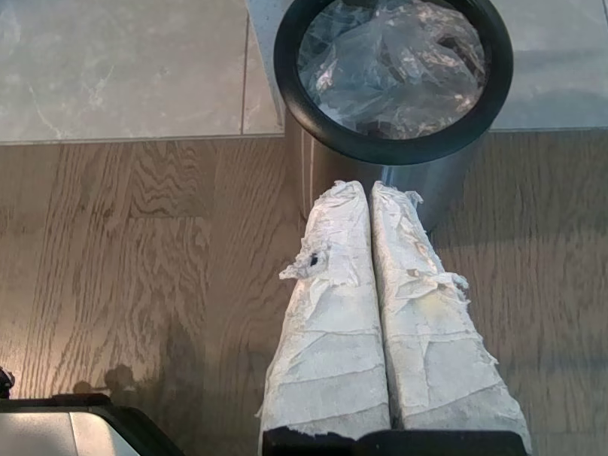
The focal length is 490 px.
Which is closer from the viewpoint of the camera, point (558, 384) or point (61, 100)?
point (558, 384)

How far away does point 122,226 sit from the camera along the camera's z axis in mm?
758

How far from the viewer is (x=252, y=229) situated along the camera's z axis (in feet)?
2.42

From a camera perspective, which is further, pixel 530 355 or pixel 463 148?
pixel 530 355

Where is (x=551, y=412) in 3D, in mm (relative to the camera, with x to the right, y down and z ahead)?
(336, 251, 643)

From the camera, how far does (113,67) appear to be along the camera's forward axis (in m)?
0.84

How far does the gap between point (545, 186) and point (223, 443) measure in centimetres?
60.8

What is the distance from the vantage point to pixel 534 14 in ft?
2.74

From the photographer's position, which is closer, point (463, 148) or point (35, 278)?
point (463, 148)

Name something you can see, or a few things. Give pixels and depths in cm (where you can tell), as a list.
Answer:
- steel bin (368,174)
- trash bag (393,61): 45.6 cm

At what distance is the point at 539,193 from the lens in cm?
74.0

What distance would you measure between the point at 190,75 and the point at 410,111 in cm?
50.7

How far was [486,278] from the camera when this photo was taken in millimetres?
702

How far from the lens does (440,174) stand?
1.450 feet

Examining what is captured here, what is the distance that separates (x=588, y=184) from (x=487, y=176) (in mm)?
156

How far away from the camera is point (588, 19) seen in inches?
32.49

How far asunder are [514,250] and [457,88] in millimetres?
367

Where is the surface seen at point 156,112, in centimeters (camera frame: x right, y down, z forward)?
(-24.2, -19.1, 81.1)
